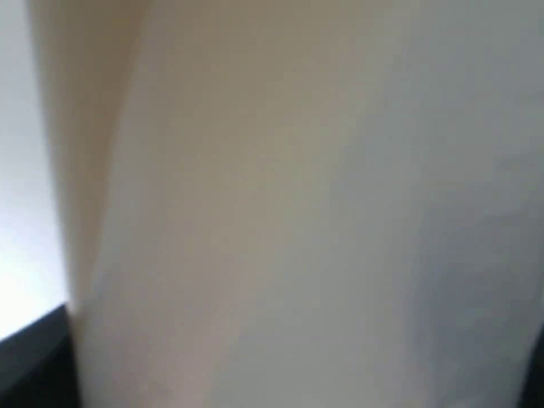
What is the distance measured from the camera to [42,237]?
0.319 meters

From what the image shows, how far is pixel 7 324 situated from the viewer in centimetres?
34.7

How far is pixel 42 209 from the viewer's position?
0.301 meters

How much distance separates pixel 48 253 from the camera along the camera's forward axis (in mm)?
334

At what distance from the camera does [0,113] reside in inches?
9.30

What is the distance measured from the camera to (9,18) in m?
0.210

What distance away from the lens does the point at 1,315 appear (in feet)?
1.103

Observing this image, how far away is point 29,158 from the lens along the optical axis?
0.268 metres

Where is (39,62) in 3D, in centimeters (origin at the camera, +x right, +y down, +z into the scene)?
(-10.5, -6.4, 23.2)

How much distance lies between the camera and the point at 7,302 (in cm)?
33.2
